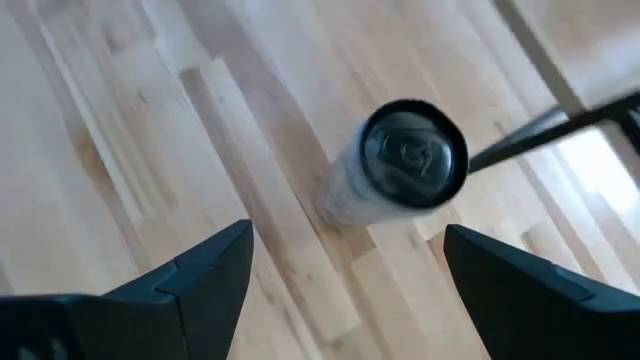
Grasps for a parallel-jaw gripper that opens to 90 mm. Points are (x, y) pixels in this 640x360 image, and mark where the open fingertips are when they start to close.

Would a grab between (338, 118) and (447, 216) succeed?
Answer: Yes

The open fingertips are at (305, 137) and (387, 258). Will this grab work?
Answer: No

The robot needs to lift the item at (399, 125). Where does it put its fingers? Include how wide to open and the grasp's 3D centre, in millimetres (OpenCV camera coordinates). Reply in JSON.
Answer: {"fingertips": [[355, 107], [433, 226]], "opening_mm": 75, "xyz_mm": [37, -8, 172]}

